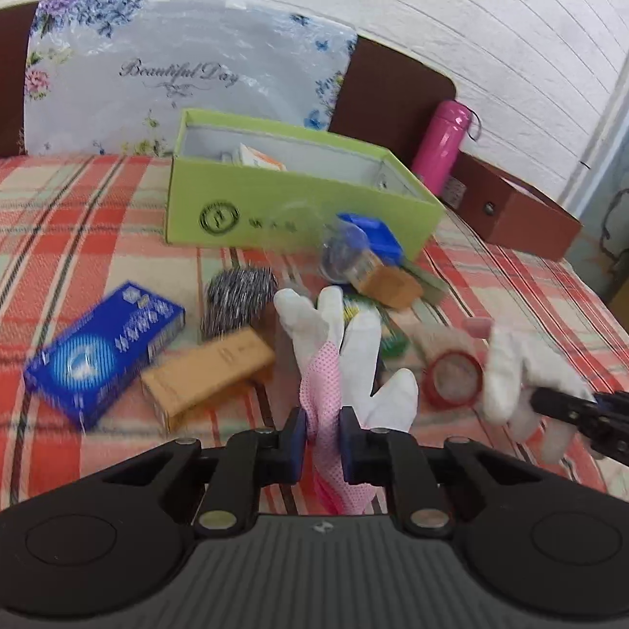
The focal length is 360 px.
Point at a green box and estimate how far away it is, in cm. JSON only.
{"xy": [221, 204], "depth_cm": 28.9}
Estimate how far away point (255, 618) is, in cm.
3.7
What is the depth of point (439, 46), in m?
0.453
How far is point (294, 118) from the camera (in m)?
0.483
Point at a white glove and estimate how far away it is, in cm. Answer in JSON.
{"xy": [519, 366], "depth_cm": 21.5}
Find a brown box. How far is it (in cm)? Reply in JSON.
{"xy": [213, 372], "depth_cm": 19.8}
